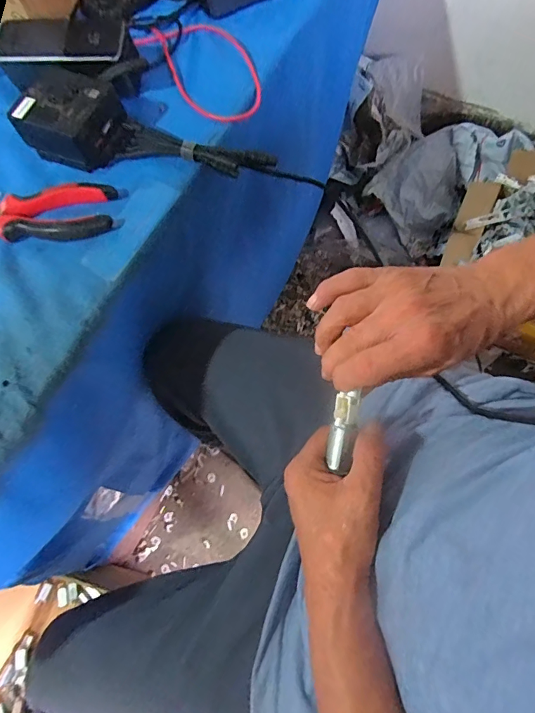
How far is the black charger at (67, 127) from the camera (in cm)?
43.3
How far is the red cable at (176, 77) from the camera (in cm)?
48.1
